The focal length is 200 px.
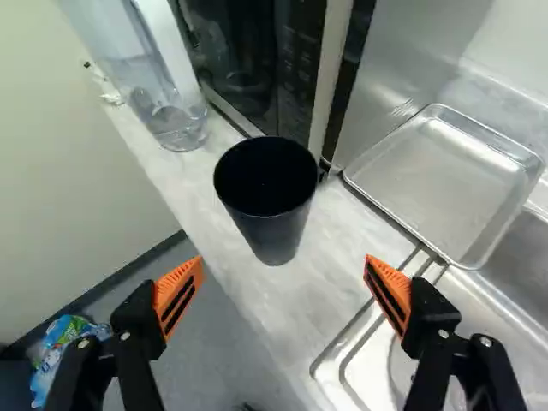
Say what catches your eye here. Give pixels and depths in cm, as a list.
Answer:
- metal tray [441,183]: 36.1 cm
- cup [276,232]: 17.8 cm

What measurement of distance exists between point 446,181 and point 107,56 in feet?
1.799

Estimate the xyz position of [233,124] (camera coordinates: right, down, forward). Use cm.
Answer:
(-10.7, -19.9, 45.2)

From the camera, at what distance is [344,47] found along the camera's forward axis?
160 millimetres

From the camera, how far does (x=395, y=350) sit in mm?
248

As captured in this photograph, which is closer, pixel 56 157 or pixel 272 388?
pixel 56 157

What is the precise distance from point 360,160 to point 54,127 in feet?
2.624

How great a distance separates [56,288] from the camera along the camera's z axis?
88.2 centimetres

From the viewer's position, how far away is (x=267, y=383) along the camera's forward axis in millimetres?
878

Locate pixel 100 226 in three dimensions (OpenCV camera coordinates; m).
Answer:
(-0.755, 0.052, 0.841)

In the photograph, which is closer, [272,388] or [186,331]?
[272,388]

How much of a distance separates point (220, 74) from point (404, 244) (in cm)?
40.9

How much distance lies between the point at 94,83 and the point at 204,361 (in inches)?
43.17

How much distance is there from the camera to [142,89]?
0.293 metres

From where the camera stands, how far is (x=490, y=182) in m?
0.358

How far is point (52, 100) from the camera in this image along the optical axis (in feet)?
1.644

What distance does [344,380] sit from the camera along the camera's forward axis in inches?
9.14
